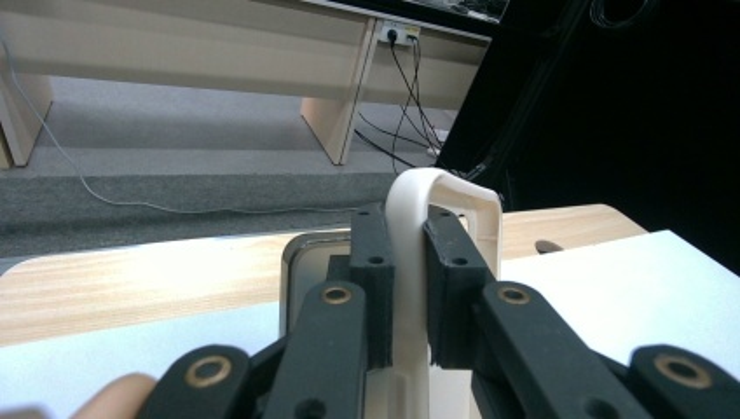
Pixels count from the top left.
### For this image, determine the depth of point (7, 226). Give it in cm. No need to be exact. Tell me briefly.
Measured from the camera, point (7, 226) is 110 centimetres away.

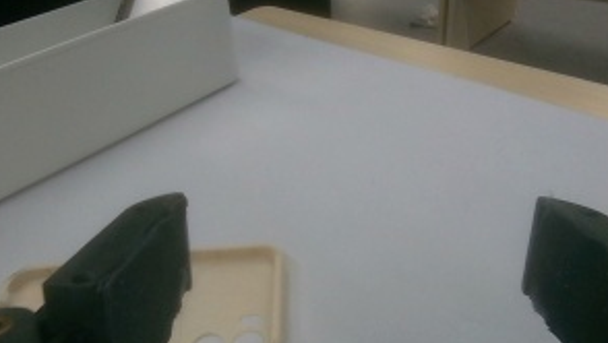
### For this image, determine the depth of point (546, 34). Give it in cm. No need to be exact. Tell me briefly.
Measured from the camera, point (546, 34) is 203 centimetres away.

